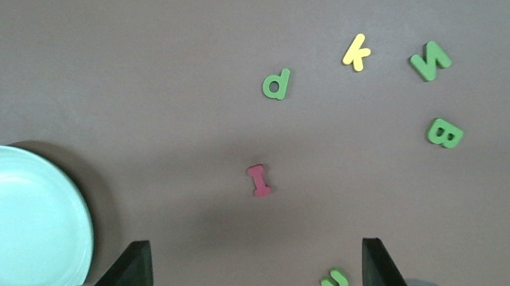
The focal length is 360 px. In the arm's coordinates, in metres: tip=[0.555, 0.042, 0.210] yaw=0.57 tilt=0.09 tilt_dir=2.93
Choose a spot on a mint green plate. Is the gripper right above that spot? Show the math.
Mint green plate: pixel (37, 224)
Going straight down, the gripper lands at: (282, 161)
Offset right in the image ≈ -0.270 m
Offset up in the image ≈ -0.068 m
Image right, in the arm's axes = (cos(yaw), sin(yaw)) = (cos(0.57), sin(0.57)) = (0.842, 0.540)
Image up, in the arm's axes = (-sin(yaw), cos(yaw)) = (-0.540, 0.842)
Move = offset right * image right + offset up * image up = -0.270 * (0.842, 0.540) + (-0.068) * (-0.540, 0.842) = (-0.191, -0.203) m
Goal = tip + move = (0.555, 0.042) + (-0.191, -0.203) = (0.364, -0.161) m
Distance to move = sqrt((-0.191)^2 + (-0.203)^2) = 0.279 m
Lined up (within 0.02 m)? 0.279 >= 0.02, so no
